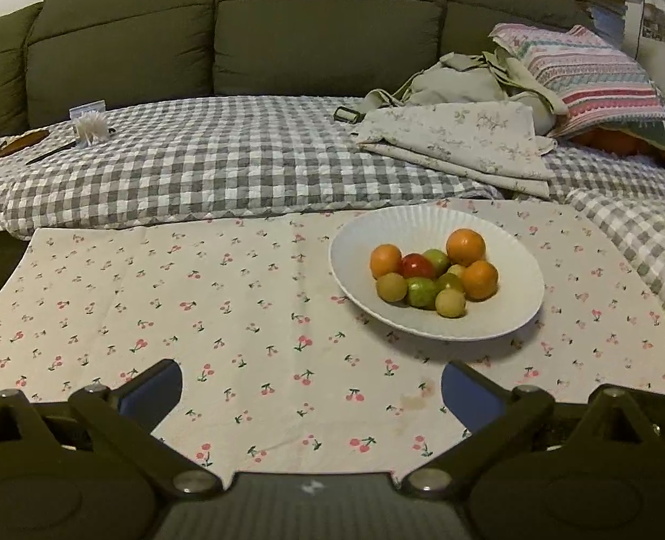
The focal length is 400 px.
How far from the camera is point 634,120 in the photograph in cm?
56.4

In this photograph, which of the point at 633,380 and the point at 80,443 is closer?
the point at 80,443

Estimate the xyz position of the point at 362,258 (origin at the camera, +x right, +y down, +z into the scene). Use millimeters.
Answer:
(30, -11, 402)

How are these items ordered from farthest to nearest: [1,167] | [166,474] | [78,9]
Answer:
1. [78,9]
2. [1,167]
3. [166,474]

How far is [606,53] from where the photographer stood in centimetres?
62.1

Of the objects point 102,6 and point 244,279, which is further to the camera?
point 102,6

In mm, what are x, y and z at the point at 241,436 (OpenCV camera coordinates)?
(-65, 120, 265)

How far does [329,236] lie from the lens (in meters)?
0.48

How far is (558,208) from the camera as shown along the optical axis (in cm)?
50.4

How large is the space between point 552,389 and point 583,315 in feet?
0.38

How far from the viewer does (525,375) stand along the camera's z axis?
1.008 ft

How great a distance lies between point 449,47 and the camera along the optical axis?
895 millimetres

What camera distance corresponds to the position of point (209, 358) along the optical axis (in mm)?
326

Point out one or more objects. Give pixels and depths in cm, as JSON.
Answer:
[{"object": "cherry-print tablecloth", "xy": [209, 317], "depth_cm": 36.6}]

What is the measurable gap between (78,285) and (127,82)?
0.72 m

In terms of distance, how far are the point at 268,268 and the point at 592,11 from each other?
4.311ft

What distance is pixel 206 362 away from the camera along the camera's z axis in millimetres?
322

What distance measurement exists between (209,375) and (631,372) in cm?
38.7
